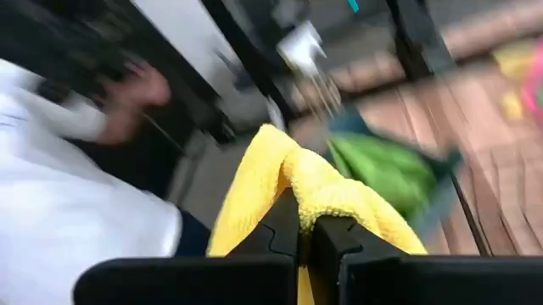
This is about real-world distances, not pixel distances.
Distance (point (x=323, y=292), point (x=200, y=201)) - 234.8cm
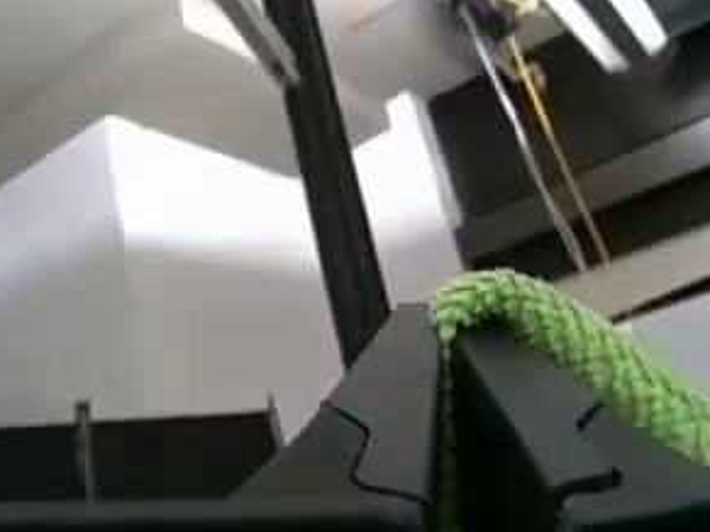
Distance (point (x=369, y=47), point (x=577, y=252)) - 86.7cm
